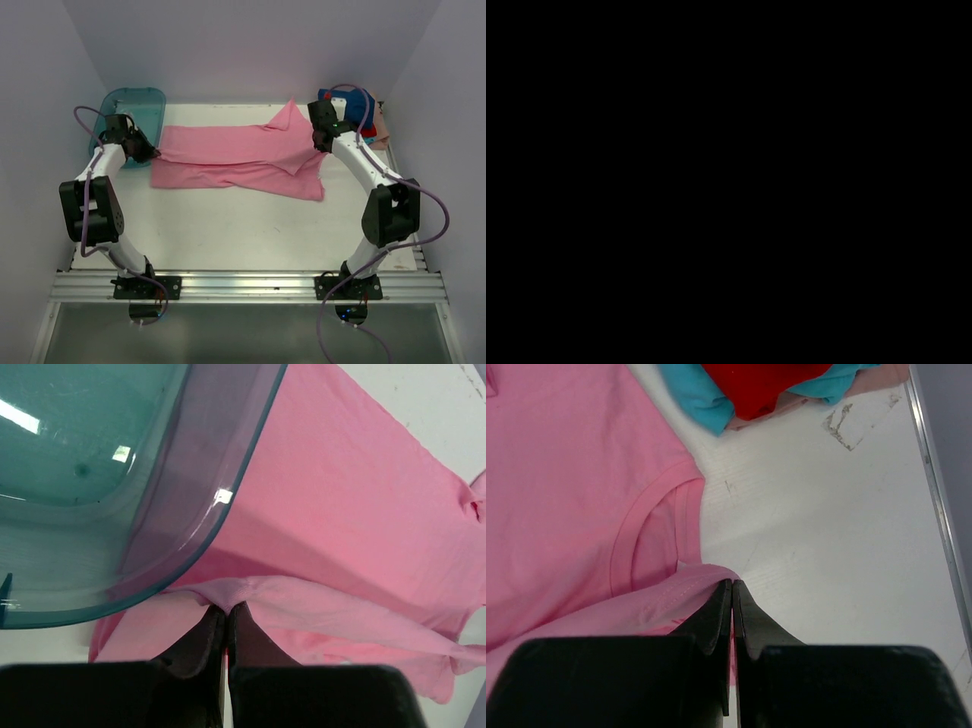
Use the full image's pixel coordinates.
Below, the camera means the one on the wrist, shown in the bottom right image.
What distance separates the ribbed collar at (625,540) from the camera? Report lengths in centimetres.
27.5
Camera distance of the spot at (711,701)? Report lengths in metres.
0.060
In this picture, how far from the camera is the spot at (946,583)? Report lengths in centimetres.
36.3
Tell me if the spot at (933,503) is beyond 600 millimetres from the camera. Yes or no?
No
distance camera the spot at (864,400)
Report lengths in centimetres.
31.6
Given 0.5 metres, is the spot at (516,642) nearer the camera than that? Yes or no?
Yes
